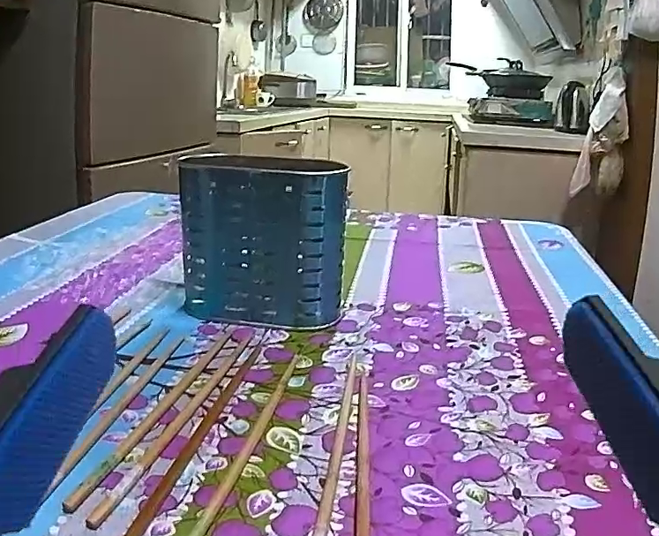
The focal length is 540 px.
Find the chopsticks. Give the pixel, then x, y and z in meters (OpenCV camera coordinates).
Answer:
(246, 451), at (-0.049, 0.112, 0.311)

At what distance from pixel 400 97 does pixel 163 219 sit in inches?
121.48

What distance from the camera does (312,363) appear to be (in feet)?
1.393

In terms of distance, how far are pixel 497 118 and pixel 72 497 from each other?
2.325 m

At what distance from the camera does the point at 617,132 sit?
145.2 centimetres

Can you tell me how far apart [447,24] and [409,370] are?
11.921ft

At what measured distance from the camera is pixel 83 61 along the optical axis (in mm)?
980

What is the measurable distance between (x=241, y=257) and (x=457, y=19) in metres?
3.519

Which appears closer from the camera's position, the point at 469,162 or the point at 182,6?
the point at 182,6

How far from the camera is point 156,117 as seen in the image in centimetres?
123.3

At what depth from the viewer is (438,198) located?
10.838ft

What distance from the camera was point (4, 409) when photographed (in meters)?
0.079

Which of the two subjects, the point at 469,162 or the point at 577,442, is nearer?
the point at 577,442

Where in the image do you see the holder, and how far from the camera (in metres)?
(263, 237), 0.453 metres

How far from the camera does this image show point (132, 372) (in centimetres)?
39.0

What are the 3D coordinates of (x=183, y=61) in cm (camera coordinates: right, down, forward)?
(-38.5, -52.3, 129.5)

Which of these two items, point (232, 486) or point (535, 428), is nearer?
point (232, 486)

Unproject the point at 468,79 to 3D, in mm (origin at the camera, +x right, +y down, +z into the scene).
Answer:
(966, -1283, 3501)

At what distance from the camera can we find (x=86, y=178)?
1059 millimetres
